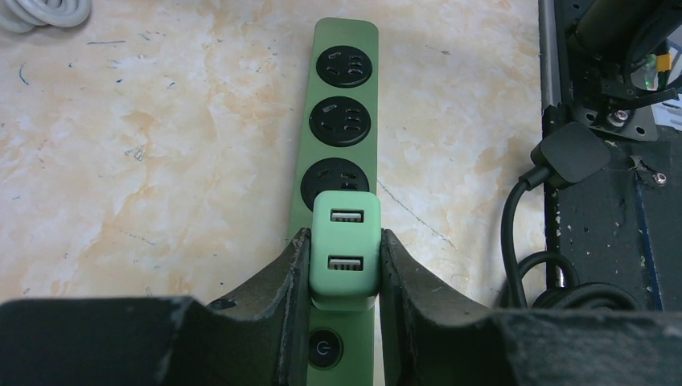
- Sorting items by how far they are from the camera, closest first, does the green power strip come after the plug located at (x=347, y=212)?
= yes
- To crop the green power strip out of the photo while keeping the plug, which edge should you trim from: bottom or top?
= top
